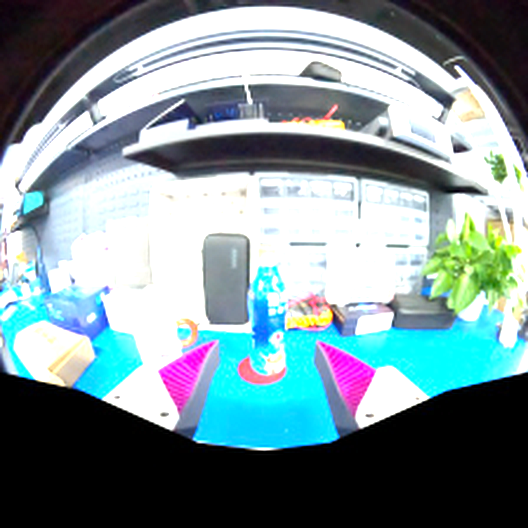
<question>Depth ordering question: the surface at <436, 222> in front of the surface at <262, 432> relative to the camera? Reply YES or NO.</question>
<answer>NO.</answer>
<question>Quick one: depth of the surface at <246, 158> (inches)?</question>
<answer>22.5 inches.</answer>
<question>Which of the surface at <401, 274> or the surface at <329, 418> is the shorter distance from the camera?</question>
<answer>The surface at <329, 418>.</answer>
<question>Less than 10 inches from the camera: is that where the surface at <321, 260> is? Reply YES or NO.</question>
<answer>NO.</answer>
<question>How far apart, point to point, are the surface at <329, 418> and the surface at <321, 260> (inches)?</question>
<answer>15.2 inches.</answer>
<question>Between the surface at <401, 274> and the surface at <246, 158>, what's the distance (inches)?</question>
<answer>23.6 inches.</answer>
